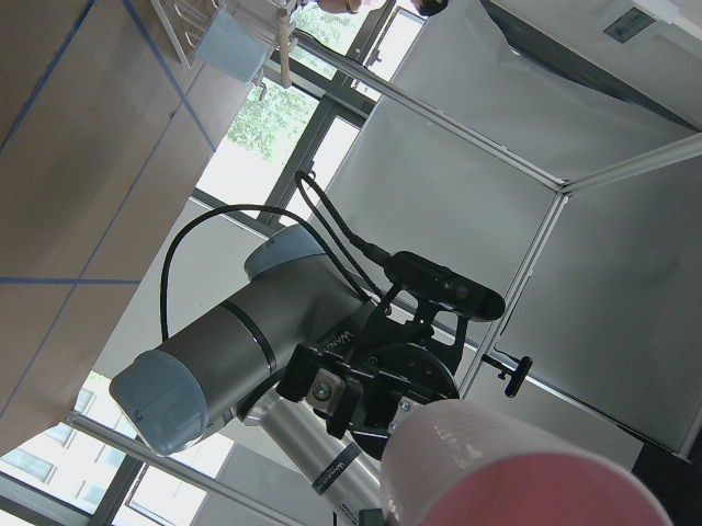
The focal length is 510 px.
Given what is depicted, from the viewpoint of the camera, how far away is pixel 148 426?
1.255 feet

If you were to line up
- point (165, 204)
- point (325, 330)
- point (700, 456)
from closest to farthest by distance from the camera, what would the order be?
point (325, 330), point (165, 204), point (700, 456)

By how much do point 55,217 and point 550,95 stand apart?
9.382 ft

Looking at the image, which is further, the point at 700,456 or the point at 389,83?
the point at 700,456

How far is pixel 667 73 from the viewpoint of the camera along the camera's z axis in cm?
267.8

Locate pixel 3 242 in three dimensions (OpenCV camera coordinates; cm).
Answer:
(-44.4, -3.0, 64.9)

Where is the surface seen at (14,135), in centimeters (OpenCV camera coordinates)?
(-37.5, -14.6, 56.6)

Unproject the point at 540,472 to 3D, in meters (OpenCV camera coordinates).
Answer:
(0.048, 0.053, 0.131)

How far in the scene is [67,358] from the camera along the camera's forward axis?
1.089m

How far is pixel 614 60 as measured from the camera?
280.8 cm

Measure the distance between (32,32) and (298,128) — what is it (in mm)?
2383

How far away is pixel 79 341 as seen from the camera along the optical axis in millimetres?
1108

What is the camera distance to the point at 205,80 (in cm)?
103.6

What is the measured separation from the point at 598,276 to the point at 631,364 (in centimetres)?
51.8

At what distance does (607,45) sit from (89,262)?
2809 mm

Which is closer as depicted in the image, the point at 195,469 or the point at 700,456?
the point at 195,469

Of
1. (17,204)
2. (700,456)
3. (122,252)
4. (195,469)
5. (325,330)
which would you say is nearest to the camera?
(325,330)

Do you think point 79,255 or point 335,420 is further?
point 79,255

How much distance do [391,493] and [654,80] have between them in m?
3.289

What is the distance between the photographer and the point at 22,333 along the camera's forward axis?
827 mm

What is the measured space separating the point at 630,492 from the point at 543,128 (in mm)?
3088

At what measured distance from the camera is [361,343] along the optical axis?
36.5 centimetres

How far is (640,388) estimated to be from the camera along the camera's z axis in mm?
2826
